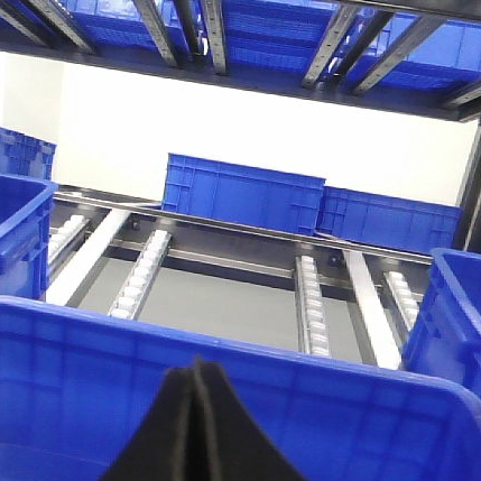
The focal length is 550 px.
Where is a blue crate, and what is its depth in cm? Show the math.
Location: (222, 191)
Edge pixels: (166, 182), (317, 207)
Size in the image = √((317 − 166)² + (207 − 182)²) = 153 px
Real size ≈ 42.4 cm
Distance from the camera = focal length × real size ÷ size in the image = 550 × 42.4 ÷ 153 = 152.4 cm
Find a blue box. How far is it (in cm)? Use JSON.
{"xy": [384, 221], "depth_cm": 185.5}
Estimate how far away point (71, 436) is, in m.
0.531
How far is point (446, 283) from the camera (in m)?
0.675
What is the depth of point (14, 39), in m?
2.117
